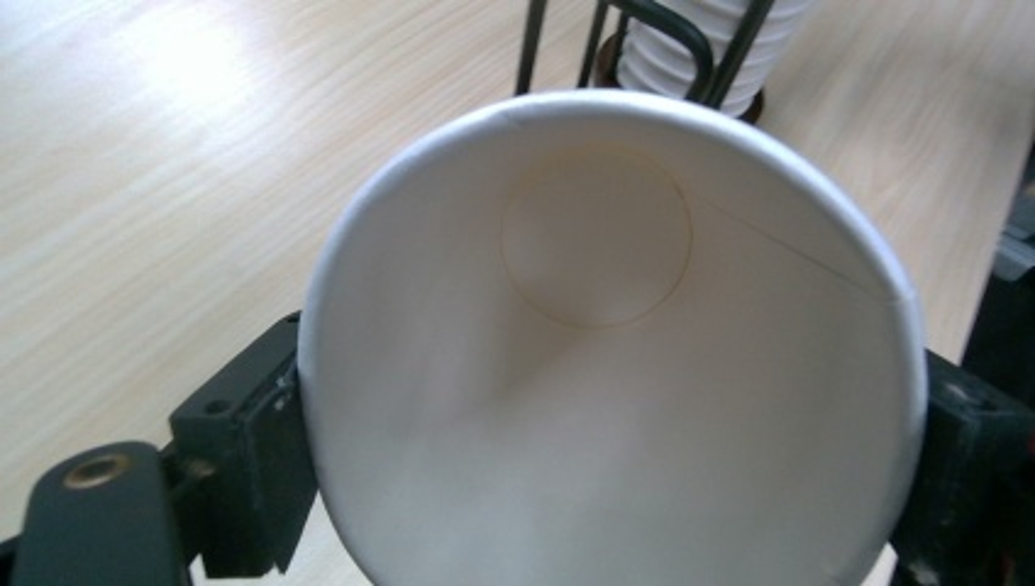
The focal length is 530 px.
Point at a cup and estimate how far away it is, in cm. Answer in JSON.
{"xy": [599, 355], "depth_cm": 13.3}
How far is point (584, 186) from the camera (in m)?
0.118
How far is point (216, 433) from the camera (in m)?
0.062
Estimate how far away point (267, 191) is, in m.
0.266
